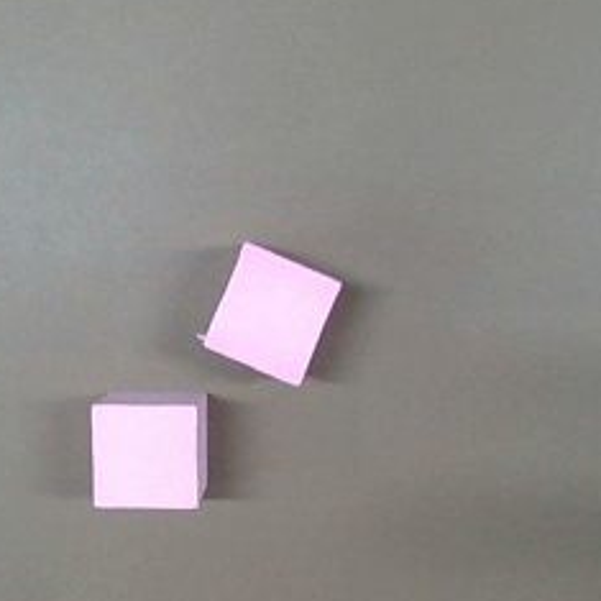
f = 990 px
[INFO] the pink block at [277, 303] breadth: 55 millimeters
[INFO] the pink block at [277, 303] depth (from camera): 546 millimeters
